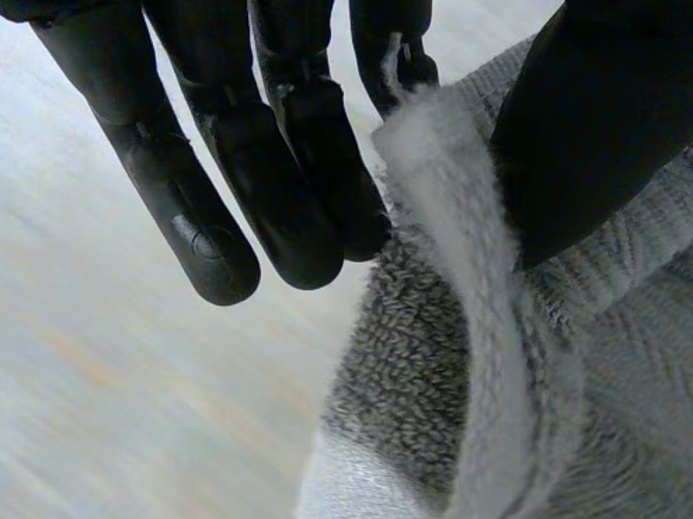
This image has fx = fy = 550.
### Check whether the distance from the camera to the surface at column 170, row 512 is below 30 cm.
No

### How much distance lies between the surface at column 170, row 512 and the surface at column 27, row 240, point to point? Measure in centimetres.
About 30.7 cm

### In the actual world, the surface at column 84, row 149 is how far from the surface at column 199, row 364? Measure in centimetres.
About 25.5 cm

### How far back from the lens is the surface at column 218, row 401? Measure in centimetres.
About 54.7 cm

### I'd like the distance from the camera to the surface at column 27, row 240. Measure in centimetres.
About 56.7 cm

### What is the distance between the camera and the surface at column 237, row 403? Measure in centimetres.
About 54.7 cm

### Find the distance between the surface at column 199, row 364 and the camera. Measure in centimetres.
About 55.3 cm

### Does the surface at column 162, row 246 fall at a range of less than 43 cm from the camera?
No

